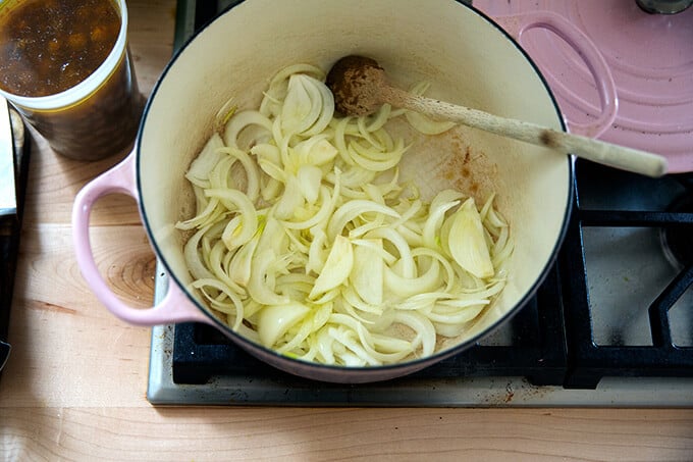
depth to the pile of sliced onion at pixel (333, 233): 79.5 cm
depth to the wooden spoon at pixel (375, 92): 80.8 cm
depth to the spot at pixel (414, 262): 79.0 cm
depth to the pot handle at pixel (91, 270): 65.9 cm
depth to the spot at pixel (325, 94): 83.1 cm
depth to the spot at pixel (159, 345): 79.1 cm
